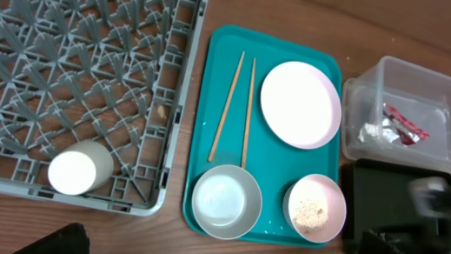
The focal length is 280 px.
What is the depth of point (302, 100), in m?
0.598
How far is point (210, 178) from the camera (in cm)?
50.0
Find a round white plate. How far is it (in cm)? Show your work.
Location: (299, 97)
Edge pixels: (280, 64), (321, 145)
Apparent size = √((321 − 280)² + (145 − 64)²) = 91 px
Physical size ≈ 18.6 cm
Depth = focal length × physical size ÷ apparent size = 280 × 18.6 ÷ 91 = 57.2 cm
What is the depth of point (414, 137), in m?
0.560
